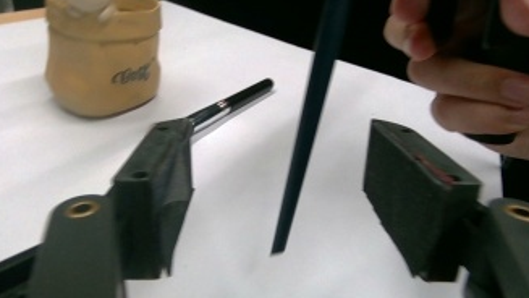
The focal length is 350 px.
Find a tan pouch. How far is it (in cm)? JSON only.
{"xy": [101, 67], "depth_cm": 23.7}
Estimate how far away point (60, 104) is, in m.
0.259
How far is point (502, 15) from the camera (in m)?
0.131
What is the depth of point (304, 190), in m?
0.233
